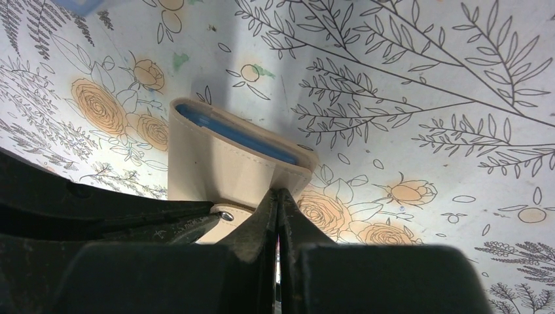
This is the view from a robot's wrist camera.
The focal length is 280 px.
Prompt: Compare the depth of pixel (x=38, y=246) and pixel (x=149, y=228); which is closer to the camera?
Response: Pixel (x=38, y=246)

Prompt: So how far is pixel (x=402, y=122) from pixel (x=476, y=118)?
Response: About 2.5 cm

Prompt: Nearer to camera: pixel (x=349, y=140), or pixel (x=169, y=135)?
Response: Pixel (x=349, y=140)

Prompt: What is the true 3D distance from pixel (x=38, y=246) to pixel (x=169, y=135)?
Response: About 8.9 cm

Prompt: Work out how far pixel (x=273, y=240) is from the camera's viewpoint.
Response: About 8.2 cm

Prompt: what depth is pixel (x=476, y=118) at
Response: About 10.0 cm

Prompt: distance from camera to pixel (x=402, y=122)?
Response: About 11.1 cm

